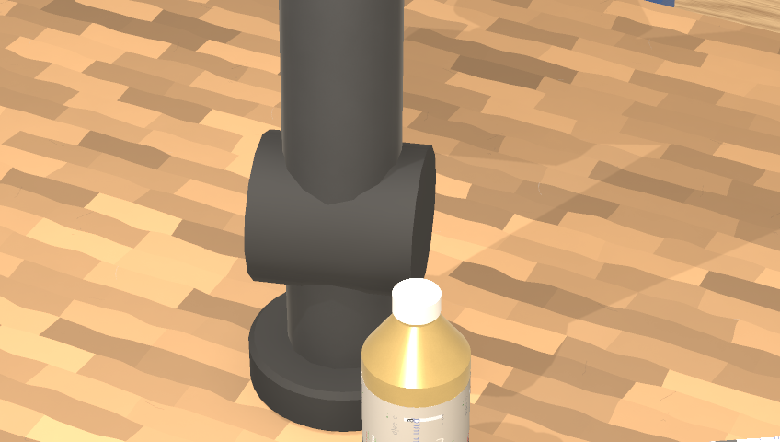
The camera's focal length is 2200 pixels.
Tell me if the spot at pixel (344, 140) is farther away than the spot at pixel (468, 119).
no

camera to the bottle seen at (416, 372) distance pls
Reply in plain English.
The photo places the bottle seen at (416, 372) at a depth of 1.35 metres.

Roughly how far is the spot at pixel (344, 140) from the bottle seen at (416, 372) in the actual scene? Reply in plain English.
In the real scene, the spot at pixel (344, 140) and the bottle seen at (416, 372) are separated by 0.15 metres, point to point.

